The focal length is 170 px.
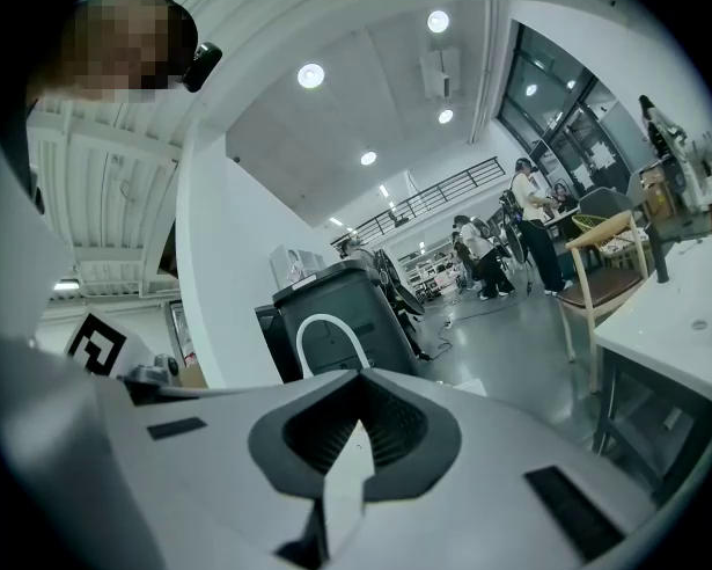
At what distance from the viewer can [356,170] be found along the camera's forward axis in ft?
17.642

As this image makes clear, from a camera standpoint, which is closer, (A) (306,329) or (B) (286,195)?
(A) (306,329)

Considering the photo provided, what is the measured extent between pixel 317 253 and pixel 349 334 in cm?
307.8

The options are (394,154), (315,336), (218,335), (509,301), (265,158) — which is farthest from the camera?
(394,154)

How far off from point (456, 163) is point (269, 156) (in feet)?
19.343

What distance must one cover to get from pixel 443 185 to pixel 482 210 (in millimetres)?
1452

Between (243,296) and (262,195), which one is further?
(262,195)

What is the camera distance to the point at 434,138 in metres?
4.467

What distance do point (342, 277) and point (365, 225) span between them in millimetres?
5634

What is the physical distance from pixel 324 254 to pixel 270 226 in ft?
4.183

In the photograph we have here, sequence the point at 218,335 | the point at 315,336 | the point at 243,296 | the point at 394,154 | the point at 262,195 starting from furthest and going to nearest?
the point at 394,154 > the point at 262,195 > the point at 315,336 > the point at 243,296 > the point at 218,335

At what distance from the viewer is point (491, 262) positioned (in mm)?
2643

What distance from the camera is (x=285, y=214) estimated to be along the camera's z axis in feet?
9.865

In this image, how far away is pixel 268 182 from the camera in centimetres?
484.7

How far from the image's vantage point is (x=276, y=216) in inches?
107.73

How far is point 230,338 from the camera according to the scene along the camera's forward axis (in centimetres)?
57.8

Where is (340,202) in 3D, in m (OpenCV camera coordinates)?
(-0.567, -3.073, 6.128)

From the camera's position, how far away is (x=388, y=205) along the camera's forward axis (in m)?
5.868

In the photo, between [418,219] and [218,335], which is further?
[418,219]

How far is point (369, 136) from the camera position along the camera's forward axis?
14.096 feet

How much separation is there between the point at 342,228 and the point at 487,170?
5466mm

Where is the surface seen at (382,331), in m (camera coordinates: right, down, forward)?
(0.121, 0.214, 0.777)

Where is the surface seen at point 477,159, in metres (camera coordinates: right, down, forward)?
(4.004, -4.183, 4.329)
